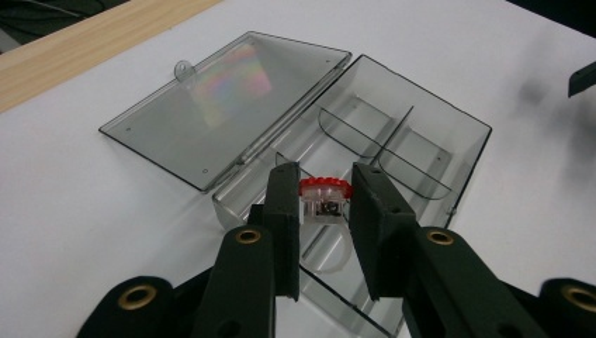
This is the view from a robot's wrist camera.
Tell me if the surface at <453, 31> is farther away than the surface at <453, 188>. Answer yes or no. Yes.
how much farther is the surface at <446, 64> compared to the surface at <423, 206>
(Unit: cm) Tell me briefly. Close to 10.1 centimetres.
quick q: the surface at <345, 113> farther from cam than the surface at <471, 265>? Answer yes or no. Yes.
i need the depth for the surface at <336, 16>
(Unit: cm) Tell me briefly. Roughly 36.6 centimetres.
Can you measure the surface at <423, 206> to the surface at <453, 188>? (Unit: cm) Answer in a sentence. It's about 2.7 centimetres.
